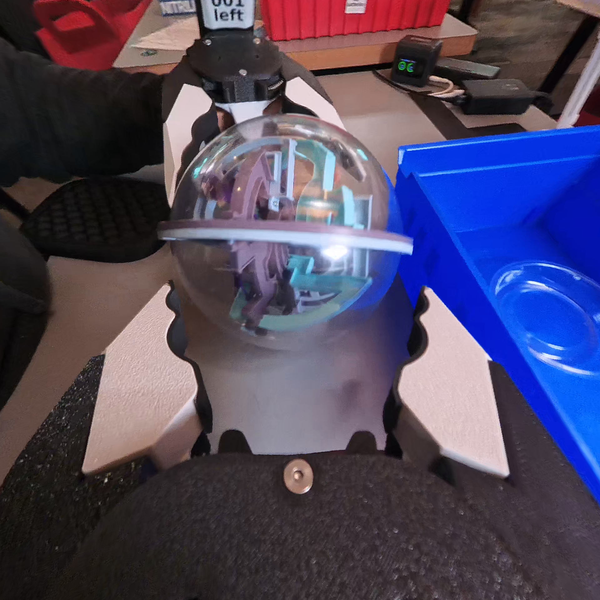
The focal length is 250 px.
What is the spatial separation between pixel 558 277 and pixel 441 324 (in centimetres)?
24.9

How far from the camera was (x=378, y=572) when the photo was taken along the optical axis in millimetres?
39

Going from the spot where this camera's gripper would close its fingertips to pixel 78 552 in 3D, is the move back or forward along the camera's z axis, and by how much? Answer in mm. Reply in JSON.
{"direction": "back", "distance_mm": 111}

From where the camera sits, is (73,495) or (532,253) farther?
(532,253)

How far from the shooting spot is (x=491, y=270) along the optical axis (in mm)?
265

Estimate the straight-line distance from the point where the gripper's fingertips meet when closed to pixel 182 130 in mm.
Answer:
135

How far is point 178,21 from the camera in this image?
641 millimetres

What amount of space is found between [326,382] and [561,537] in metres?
0.173

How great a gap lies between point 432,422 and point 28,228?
1.430 feet

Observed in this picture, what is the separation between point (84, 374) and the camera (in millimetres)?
75

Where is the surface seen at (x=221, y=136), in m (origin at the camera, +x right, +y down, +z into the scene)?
(-0.043, -0.090, 0.138)

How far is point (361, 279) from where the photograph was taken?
4.80 inches

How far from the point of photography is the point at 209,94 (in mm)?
203

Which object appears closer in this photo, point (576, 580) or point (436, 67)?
point (576, 580)

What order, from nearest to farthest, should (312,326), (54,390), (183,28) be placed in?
1. (312,326)
2. (54,390)
3. (183,28)

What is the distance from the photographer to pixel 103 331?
0.804 feet

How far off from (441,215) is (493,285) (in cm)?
12.1

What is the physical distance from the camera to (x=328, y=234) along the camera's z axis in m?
0.101

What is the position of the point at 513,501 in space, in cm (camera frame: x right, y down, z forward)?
(4.2, 4.0, 5.0)

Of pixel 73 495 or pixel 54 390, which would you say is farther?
pixel 54 390

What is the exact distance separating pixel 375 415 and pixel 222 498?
7.05 inches

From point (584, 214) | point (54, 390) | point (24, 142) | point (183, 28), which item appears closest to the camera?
point (54, 390)

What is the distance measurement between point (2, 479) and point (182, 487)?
256 mm

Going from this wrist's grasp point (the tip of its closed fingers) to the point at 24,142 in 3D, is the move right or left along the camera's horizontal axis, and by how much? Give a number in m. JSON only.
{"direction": "left", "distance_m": 0.307}

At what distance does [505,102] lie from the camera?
419 mm

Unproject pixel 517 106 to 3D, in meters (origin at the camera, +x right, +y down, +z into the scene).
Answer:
(0.365, -0.325, 0.423)

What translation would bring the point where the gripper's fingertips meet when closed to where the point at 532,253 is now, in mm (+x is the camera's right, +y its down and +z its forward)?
(253, -36, 122)
